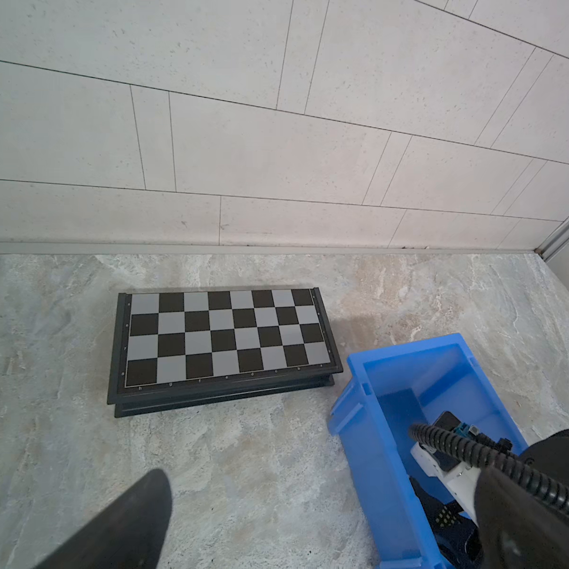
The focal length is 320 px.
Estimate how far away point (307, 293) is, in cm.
43.7
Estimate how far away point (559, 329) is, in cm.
60.7
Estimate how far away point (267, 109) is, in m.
0.387
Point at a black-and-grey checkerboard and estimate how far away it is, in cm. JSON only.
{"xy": [199, 336], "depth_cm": 35.9}
